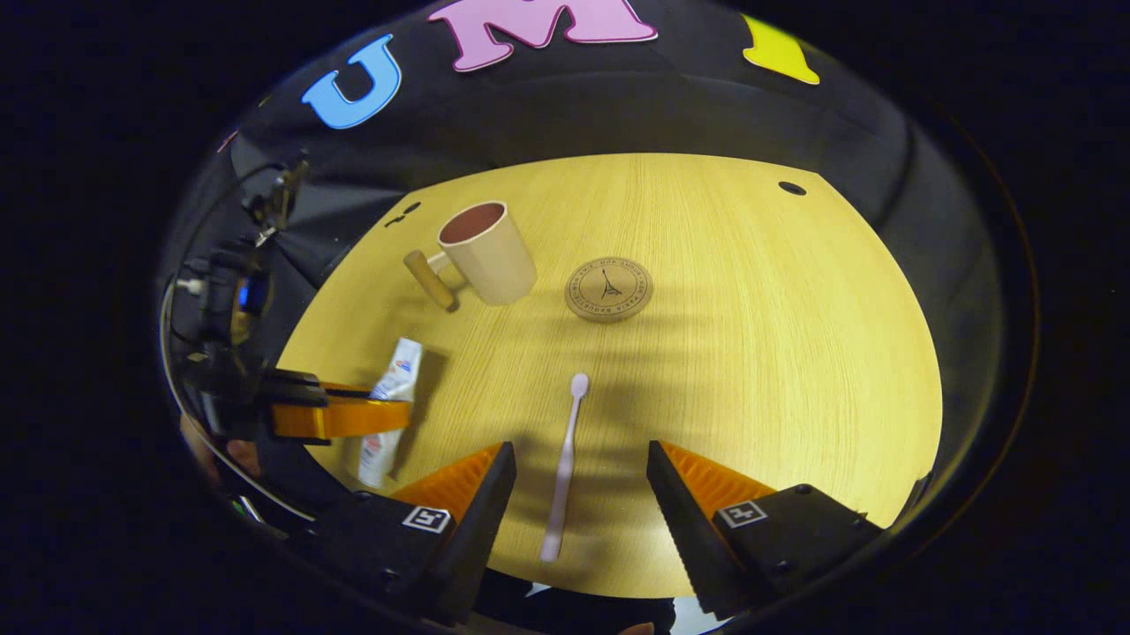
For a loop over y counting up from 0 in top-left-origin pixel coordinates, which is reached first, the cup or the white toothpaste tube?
the cup
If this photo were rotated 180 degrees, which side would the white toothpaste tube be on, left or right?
right
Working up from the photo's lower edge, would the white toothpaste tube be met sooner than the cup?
yes
